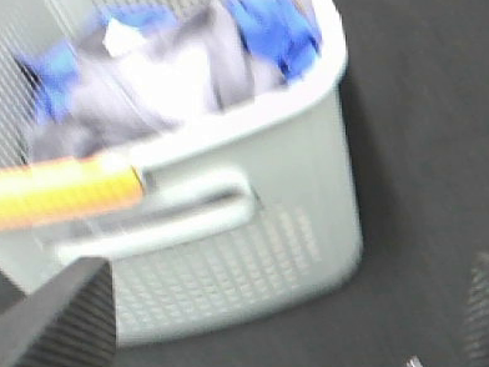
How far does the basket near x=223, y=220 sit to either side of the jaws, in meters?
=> Estimate: 0.034 m to the left.
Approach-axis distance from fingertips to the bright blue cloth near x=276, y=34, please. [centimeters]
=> Roughly 42.2 cm ahead of the tips.
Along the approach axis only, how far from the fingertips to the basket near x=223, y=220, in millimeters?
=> 211 mm from the fingertips.
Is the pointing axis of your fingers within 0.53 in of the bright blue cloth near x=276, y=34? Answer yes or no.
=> No.
